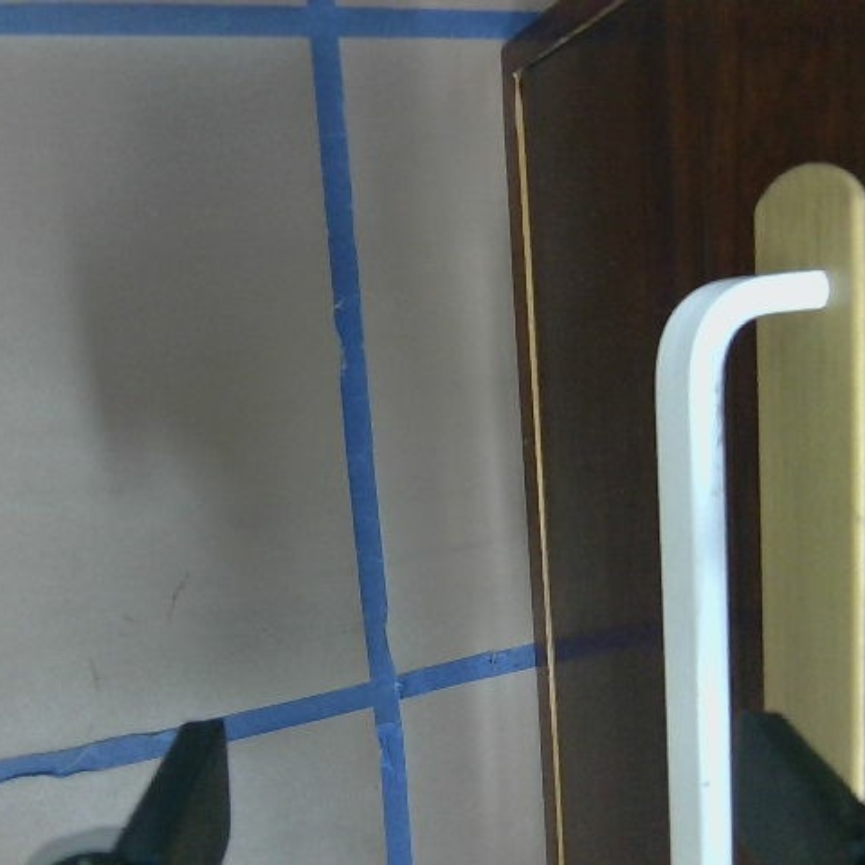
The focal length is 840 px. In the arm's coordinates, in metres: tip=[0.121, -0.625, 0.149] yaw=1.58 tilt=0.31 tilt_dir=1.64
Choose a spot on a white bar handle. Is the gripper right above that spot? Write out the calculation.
White bar handle: pixel (694, 543)
Going straight down, the gripper lands at: (323, 557)
Offset right in the picture ≈ 0.042 m
Offset up in the picture ≈ 0.036 m
Picture right, in the arm's axes = (cos(yaw), sin(yaw)) = (cos(1.58), sin(1.58)) = (-0.009, 1.000)
Picture up, in the arm's axes = (-sin(yaw), cos(yaw)) = (-1.000, -0.009)
Move = offset right * picture right + offset up * picture up = 0.042 * (-0.009, 1.000) + 0.036 * (-1.000, -0.009) = (-0.036, 0.042) m
Target = tip + move = (0.121, -0.625) + (-0.036, 0.042) = (0.085, -0.583) m
Distance to move = sqrt((-0.036)^2 + 0.042^2) = 0.055 m
Lined up (within 0.02 m)? 0.055 >= 0.02, so no
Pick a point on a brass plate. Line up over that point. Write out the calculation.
Brass plate: pixel (817, 453)
Going straight down, the gripper lands at: (323, 557)
Offset right in the picture ≈ 0.070 m
Offset up in the picture ≈ 0.051 m
Picture right, in the arm's axes = (cos(yaw), sin(yaw)) = (cos(1.58), sin(1.58)) = (-0.009, 1.000)
Picture up, in the arm's axes = (-sin(yaw), cos(yaw)) = (-1.000, -0.009)
Move = offset right * picture right + offset up * picture up = 0.070 * (-0.009, 1.000) + 0.051 * (-1.000, -0.009) = (-0.052, 0.070) m
Target = tip + move = (0.121, -0.625) + (-0.052, 0.070) = (0.069, -0.555) m
Distance to move = sqrt((-0.052)^2 + 0.070^2) = 0.087 m
Lined up to begin with (within 0.02 m)? 0.087 >= 0.02, so no
